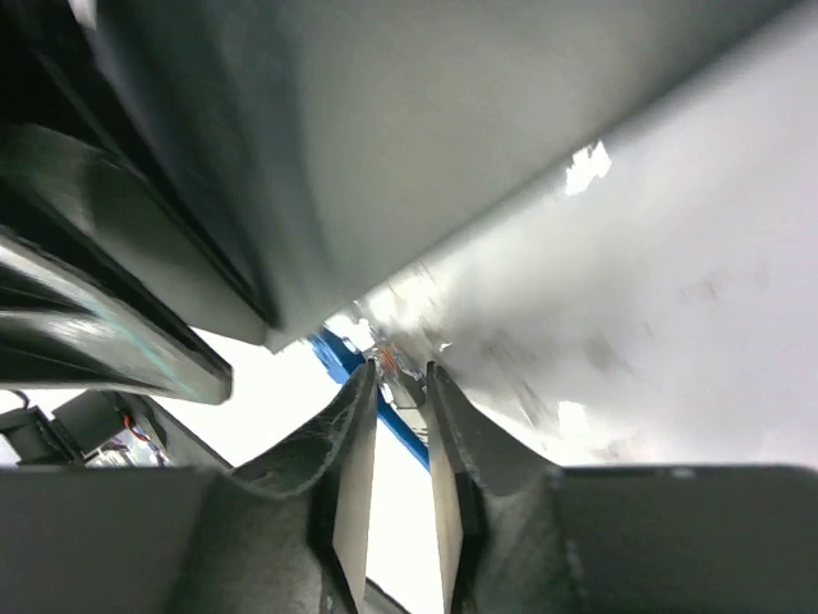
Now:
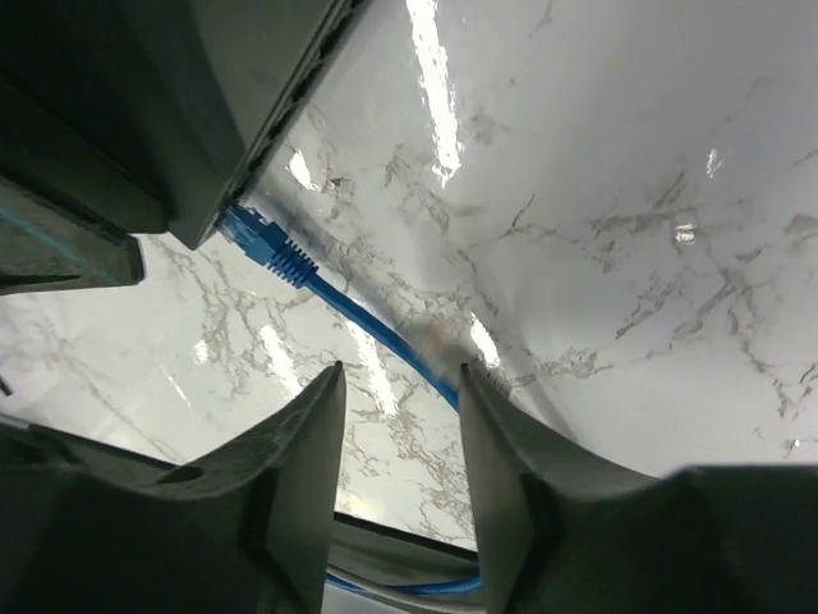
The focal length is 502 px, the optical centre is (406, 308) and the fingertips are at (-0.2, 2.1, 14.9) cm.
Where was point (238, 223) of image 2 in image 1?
[322, 341]
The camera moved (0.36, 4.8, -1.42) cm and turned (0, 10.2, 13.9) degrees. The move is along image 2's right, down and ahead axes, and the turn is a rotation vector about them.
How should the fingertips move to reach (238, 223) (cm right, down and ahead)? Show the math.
Match in image 1: (322, 341)
Lens distortion: small
Without the rotation = (322, 341) rotated by (0, -10.2, -13.9) degrees = (238, 374)
Disparity in y = 374 - 223 = 151 px
Pixels from centre = 374 - 308 = 66 px
Depth = (focal length × move down - pixels from centre × move ahead) / disparity = (502 × 4.8 - 66 × (-1.42)) / 151 = (2409.6 - (-93.72)) / 151 = 2503.32 / 151 = 16.6 cm
Right of the camera = (x - centre x) × depth / focal length = (238 - 406) × 16.6 / 502 = -5.6 cm
Down from the camera = (y - centre y) × depth / focal length = (223 - 308) × 16.6 / 502 = -2.8 cm
Offset = (right, down, depth) - fingertips = (-5.6, -2.8, 16.6) - (-0.2, 2.1, 14.9) = (-5.4, -4.9, 1.7) cm
Would the fingertips close on that exact spot? no
